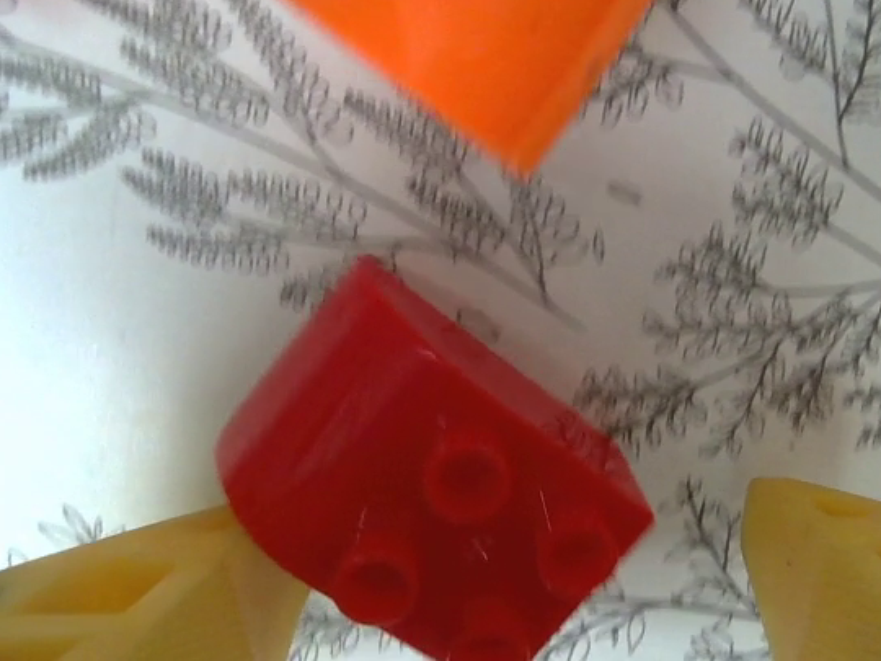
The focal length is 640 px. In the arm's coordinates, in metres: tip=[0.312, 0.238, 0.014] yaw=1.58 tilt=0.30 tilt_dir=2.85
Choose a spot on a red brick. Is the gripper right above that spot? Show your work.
Red brick: pixel (433, 490)
Where the gripper would land: (526, 511)
Error right in the image ~ -0.013 m
Error up in the image ~ 0.015 m
Image right, in the arm's axes = (cos(yaw), sin(yaw)) = (cos(1.58), sin(1.58)) = (-0.009, 1.000)
Image up, in the arm's axes = (-sin(yaw), cos(yaw)) = (-1.000, -0.009)
Move = error right * image right + error up * image up = -0.013 * (-0.009, 1.000) + 0.015 * (-1.000, -0.009) = (-0.015, -0.013) m
New position = tip + move = (0.312, 0.238) + (-0.015, -0.013) = (0.297, 0.225) m
Distance to move = sqrt((-0.015)**2 + (-0.013)**2) = 0.01985 m
Lined up (within 0.02 m)? 0.01985 < 0.02, so yes
